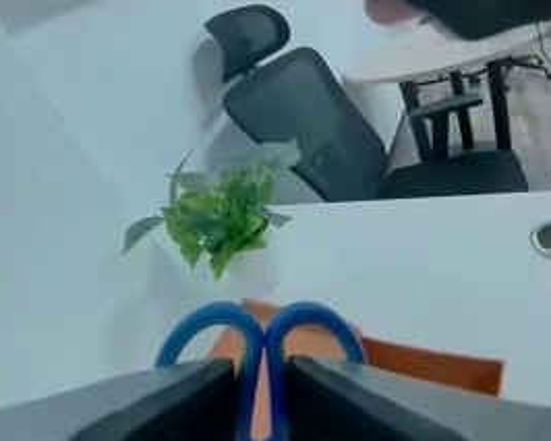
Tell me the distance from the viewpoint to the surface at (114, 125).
605 millimetres
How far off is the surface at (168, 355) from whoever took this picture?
112 millimetres
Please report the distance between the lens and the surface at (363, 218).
483 millimetres
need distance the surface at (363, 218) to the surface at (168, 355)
416 millimetres
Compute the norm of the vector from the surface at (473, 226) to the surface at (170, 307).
463 millimetres
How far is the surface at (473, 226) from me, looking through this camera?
363 millimetres
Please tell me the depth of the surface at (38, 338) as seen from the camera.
337 millimetres
